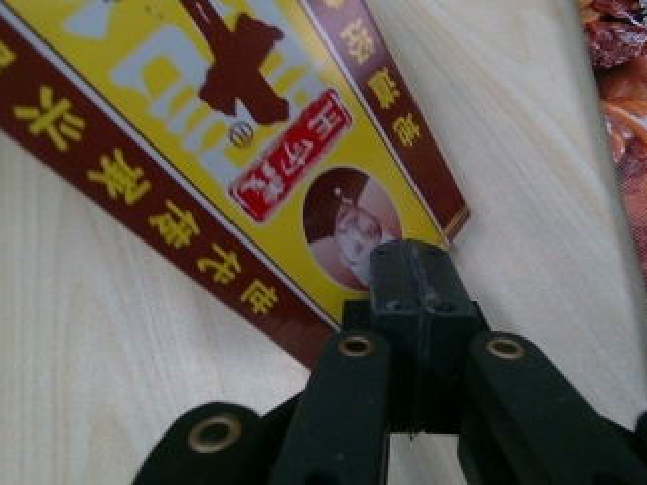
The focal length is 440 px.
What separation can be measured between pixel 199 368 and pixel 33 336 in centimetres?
5.7

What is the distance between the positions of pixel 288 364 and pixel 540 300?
0.072 m

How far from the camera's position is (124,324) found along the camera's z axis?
0.455ft

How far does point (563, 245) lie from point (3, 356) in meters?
0.171

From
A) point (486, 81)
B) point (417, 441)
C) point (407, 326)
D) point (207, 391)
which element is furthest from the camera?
point (486, 81)

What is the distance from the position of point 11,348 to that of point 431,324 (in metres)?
0.137

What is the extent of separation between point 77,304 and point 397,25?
0.494 feet

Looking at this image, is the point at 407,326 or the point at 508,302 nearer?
the point at 407,326

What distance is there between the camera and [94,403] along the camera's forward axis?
13.0 cm

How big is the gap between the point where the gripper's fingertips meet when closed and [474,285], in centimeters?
2.6

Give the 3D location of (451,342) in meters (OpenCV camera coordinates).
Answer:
(0.021, 0.016, 0.069)

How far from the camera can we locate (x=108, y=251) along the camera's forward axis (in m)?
0.151

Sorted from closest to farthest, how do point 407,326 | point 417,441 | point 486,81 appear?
point 407,326
point 417,441
point 486,81

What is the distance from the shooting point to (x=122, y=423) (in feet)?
0.413

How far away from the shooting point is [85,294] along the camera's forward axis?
14.6 cm

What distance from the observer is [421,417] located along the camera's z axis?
7.3 cm

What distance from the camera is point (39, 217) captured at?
0.164 m

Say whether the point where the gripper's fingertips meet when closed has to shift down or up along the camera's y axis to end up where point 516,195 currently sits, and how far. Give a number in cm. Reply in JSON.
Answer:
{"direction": "up", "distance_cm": 2.1}

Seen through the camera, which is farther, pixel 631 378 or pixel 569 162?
pixel 569 162

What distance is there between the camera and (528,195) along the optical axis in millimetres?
128

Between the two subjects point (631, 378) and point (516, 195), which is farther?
point (516, 195)

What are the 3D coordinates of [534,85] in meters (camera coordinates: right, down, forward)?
(0.073, -0.054, 0.145)

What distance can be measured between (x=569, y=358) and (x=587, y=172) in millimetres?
58

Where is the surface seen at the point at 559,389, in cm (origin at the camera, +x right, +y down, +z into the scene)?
(3.0, 1.8, 5.3)

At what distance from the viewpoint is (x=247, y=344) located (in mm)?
128

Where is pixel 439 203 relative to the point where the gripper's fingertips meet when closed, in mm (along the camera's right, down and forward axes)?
(13, -17, 6)

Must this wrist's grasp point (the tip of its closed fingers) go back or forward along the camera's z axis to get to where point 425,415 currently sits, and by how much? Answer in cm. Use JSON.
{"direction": "back", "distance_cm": 3.8}
